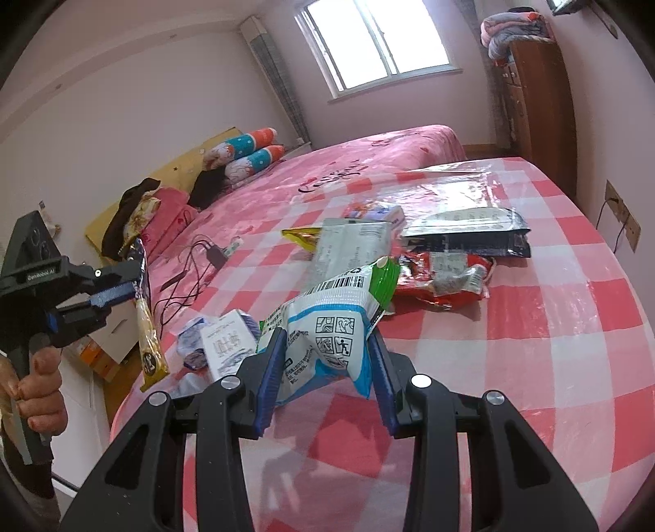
Query: Depth-wise, which is further back, point column 487, row 348 or point column 228, row 191?
Result: Point column 228, row 191 lies farther out.
Query: Give me the range from the camera to point column 367, row 359.
Result: I'd say 9.9 cm.
Query: Who's farther from the camera here, point column 370, row 161 or point column 192, row 235?
Result: Point column 192, row 235 lies farther out.
Query: Which one is more in the foreground, point column 409, row 408 or point column 475, row 189?
Result: Point column 409, row 408 is nearer.
Query: If you measured straight from point column 370, row 161 to point column 367, row 359 with a ruler, what would you get?
Result: Looks like 104.8 cm.
Query: Give the 3D distance separating point column 409, row 408 and point column 228, row 191.
Result: About 220.6 cm.
